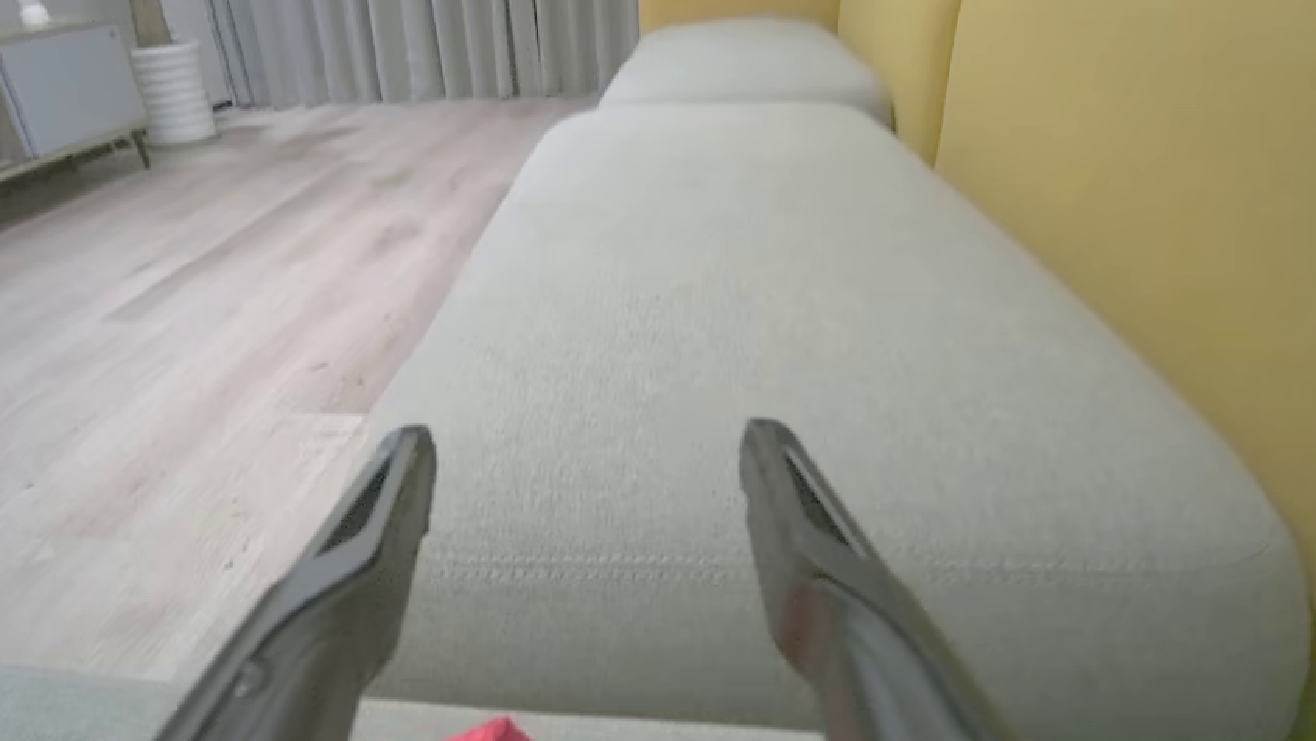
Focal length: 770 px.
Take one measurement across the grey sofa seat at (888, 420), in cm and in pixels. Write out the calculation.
Real size: about 53.5 cm
Edge pixels: (389, 388), (1223, 443)
Size in the image = sqrt((1223 - 389)^2 + (443 - 388)^2) = 836 px
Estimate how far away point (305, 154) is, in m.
2.670
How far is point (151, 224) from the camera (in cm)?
210.2
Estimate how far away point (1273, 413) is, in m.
0.457
